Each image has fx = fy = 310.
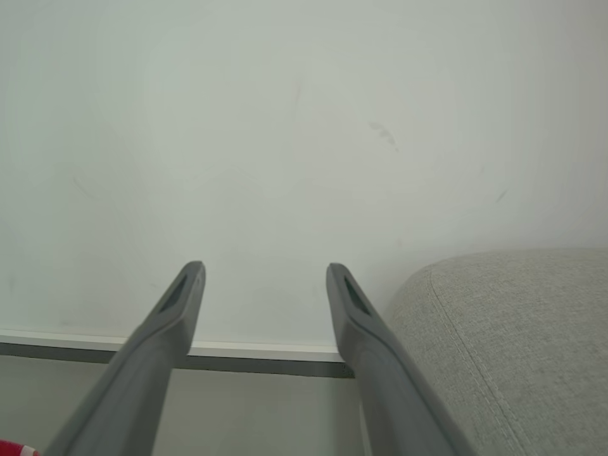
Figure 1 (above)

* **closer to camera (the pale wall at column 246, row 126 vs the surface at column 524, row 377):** the surface at column 524, row 377
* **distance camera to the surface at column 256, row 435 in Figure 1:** 45.8 cm
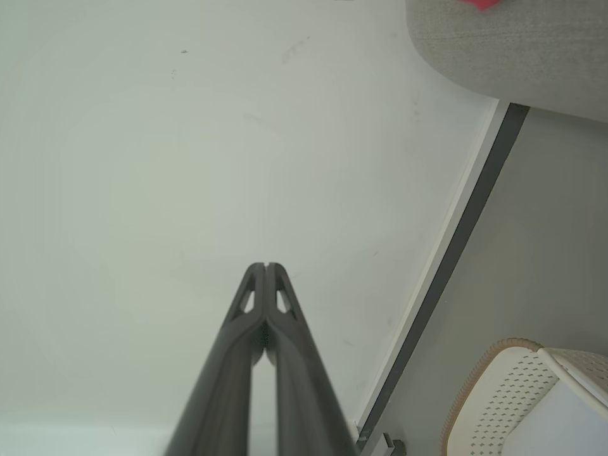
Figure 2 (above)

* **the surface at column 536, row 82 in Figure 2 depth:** 25.4 cm
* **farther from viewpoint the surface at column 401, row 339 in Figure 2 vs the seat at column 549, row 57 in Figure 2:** the surface at column 401, row 339 in Figure 2
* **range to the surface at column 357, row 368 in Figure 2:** 82.0 cm
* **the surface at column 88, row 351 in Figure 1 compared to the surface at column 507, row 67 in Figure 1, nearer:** the surface at column 507, row 67 in Figure 1
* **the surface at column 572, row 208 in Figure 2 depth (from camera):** 50.7 cm
